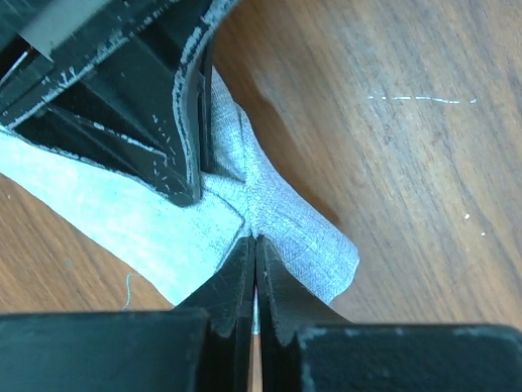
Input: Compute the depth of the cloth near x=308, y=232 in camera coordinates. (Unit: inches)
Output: 6.1
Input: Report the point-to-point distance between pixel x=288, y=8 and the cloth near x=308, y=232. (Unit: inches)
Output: 3.7
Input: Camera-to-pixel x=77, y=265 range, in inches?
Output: 8.6
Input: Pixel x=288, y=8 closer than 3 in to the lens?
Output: nope
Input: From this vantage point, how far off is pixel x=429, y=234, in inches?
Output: 7.4
